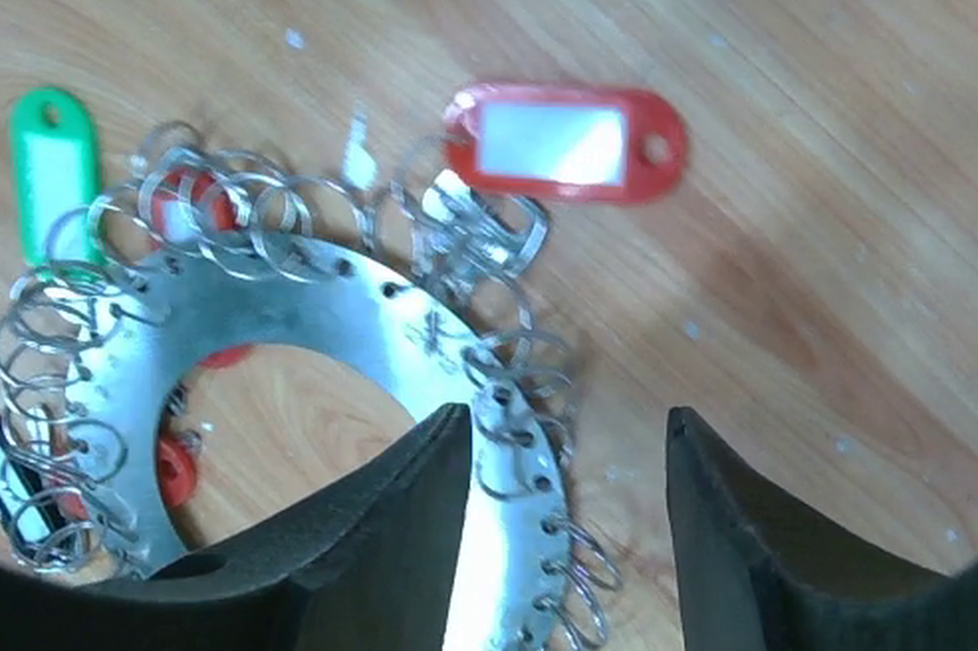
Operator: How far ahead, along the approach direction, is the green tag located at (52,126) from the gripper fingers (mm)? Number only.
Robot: 73
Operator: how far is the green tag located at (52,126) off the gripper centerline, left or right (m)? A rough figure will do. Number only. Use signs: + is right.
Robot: -0.12
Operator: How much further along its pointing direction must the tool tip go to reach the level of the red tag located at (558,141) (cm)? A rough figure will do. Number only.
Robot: 4
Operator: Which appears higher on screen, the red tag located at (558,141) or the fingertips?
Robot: the red tag located at (558,141)
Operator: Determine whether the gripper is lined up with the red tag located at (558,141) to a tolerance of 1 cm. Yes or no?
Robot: no
